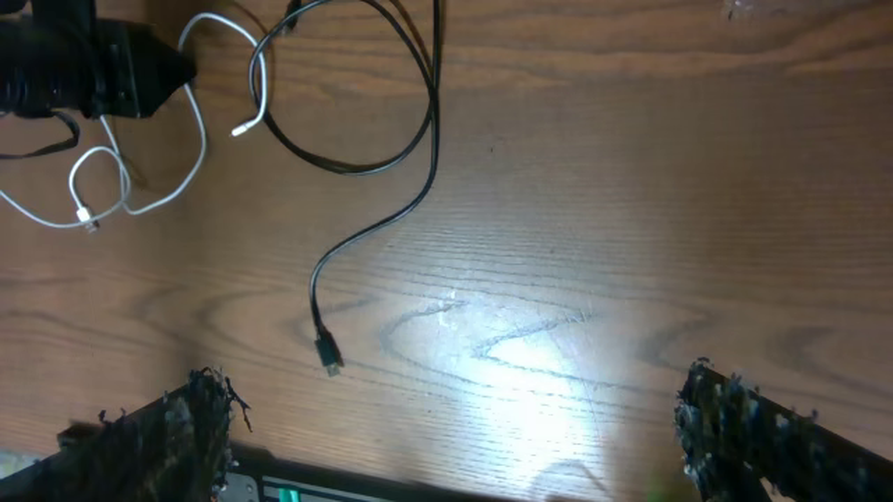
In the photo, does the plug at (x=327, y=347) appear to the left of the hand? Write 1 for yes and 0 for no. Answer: 1
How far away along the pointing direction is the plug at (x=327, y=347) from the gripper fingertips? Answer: 293 millimetres ahead.
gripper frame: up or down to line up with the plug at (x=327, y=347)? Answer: Move down.
